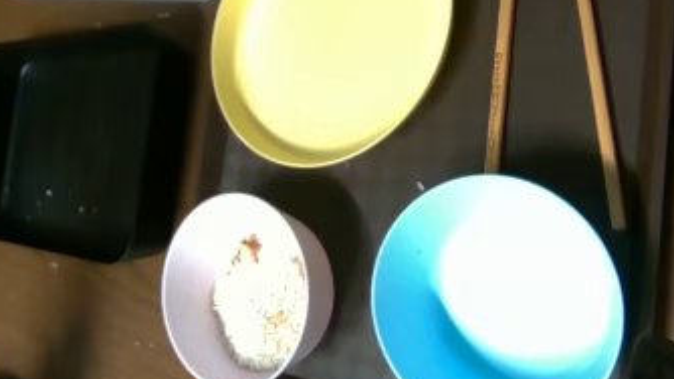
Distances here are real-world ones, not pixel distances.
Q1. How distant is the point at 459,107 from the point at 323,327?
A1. 15.5 centimeters

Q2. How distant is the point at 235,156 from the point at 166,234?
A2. 8.5 centimeters

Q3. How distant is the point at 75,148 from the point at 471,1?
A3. 37.4 centimeters

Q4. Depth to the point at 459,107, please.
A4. 38.0 centimeters

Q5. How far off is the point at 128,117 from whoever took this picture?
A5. 53.6 centimeters

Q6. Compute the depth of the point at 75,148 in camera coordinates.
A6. 57.2 centimeters

